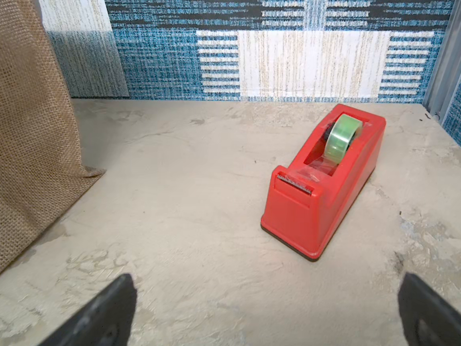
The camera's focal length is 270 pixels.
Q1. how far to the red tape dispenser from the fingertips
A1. 11.8 centimetres

